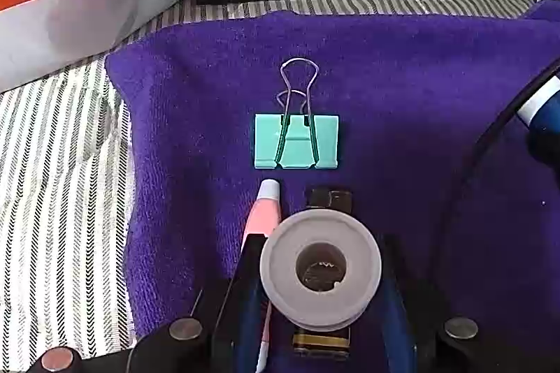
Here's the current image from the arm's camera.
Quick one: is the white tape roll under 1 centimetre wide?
Nope
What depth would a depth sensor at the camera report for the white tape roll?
~10.7 centimetres
